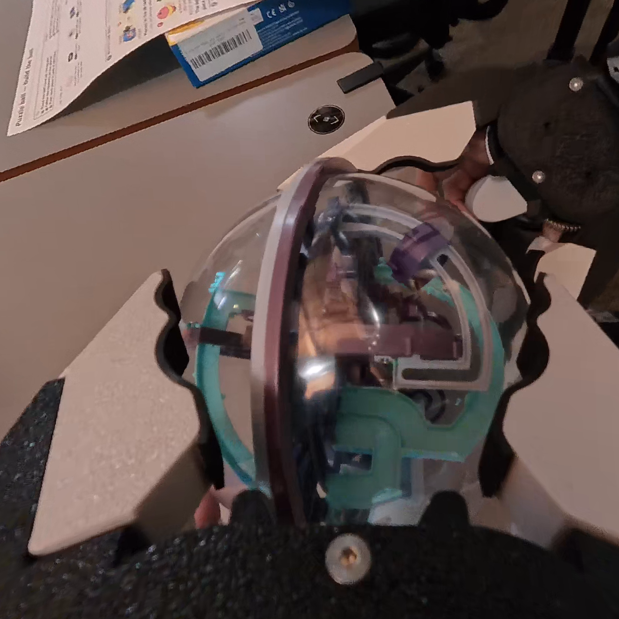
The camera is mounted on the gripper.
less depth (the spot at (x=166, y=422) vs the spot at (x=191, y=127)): the spot at (x=166, y=422)
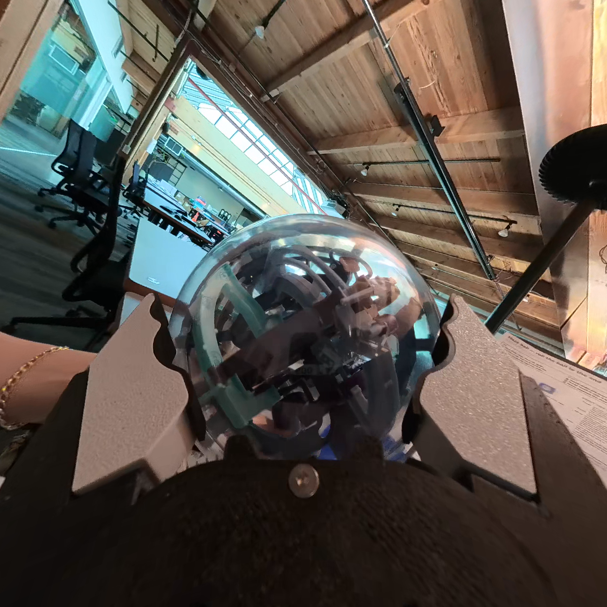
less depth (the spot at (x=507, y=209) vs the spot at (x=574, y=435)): the spot at (x=574, y=435)
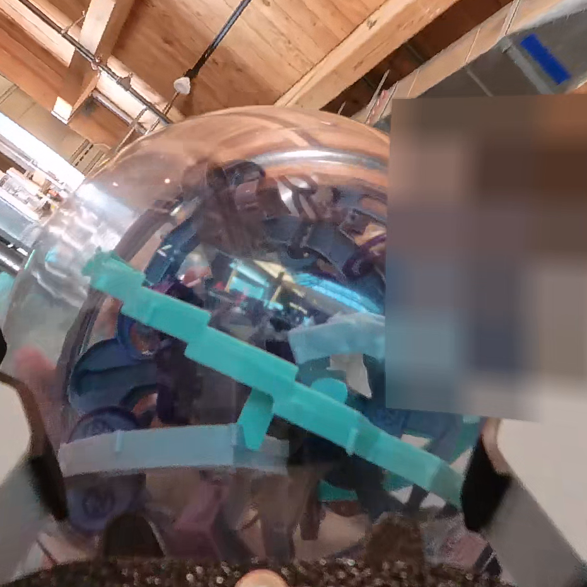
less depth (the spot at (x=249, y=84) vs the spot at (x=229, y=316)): the spot at (x=229, y=316)
